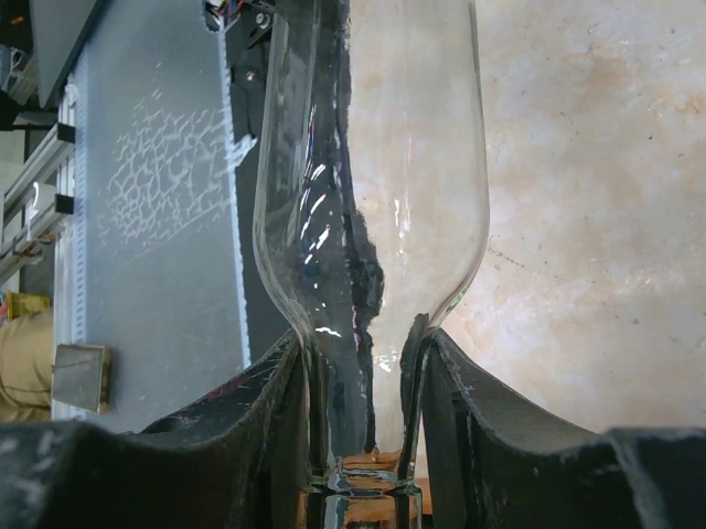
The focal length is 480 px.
Measure pixel (224, 114) to pixel (66, 39), straight line.
a: 54.6 centimetres
b: 523.2 centimetres
c: 246.4 centimetres
d: 116.0 centimetres
a
how far away is pixel (224, 114) from the camera in this shot
a: 48.0 centimetres
b: 167.1 centimetres
c: 110.3 centimetres
d: 72.8 centimetres
a
Between pixel (73, 492) and pixel (195, 271), how much farther out is the latter?
a: 25.4 centimetres
b: 44.8 centimetres
b
i need the depth for pixel (609, 166)
a: 103.3 centimetres
b: 49.3 centimetres
c: 23.5 centimetres
c
Compute the norm of the vector from pixel (521, 403) to pixel (73, 492).
a: 7.2 centimetres
b: 3.8 centimetres
c: 13.7 centimetres
d: 26.1 centimetres
a
Which is closer: pixel (66, 39), pixel (221, 165)?
a: pixel (221, 165)
b: pixel (66, 39)
a
How far off is pixel (521, 403) from whoever took this picture?
a: 4.9 centimetres
b: 8.5 centimetres
b
how far is it pixel (221, 165) to pixel (609, 166)
a: 167.6 centimetres
b: 35.5 centimetres
c: 364.3 centimetres
d: 77.1 centimetres
b
